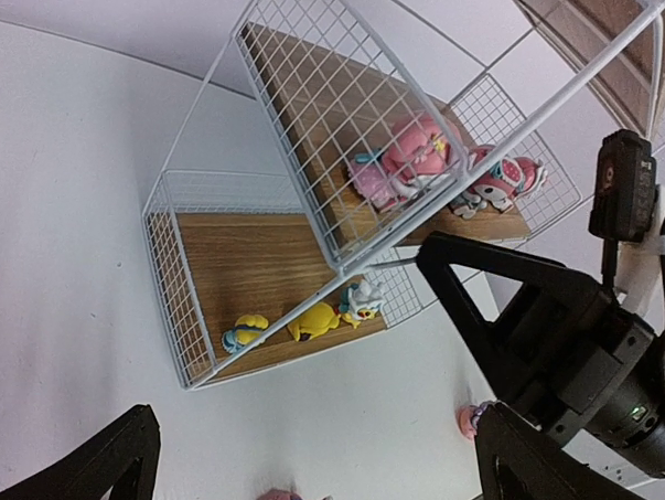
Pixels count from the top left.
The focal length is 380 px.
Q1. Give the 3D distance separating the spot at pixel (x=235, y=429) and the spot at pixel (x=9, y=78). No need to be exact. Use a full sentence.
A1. The straight-line distance between the spot at pixel (x=235, y=429) and the spot at pixel (x=9, y=78) is 52 cm.

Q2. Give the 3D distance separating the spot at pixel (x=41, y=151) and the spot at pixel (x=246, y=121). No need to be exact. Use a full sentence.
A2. The straight-line distance between the spot at pixel (x=41, y=151) and the spot at pixel (x=246, y=121) is 33 cm.

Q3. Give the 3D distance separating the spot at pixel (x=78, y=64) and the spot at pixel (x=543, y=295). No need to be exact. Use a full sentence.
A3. The straight-line distance between the spot at pixel (x=78, y=64) and the spot at pixel (x=543, y=295) is 60 cm.

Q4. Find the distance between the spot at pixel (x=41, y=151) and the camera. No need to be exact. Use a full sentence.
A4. Measured from the camera, the spot at pixel (x=41, y=151) is 33 cm away.

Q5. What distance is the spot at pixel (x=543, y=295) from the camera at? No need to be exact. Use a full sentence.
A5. The z-distance from the camera to the spot at pixel (x=543, y=295) is 14 cm.

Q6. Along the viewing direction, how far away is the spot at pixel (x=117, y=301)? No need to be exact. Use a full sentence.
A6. The z-distance from the camera to the spot at pixel (x=117, y=301) is 32 cm.

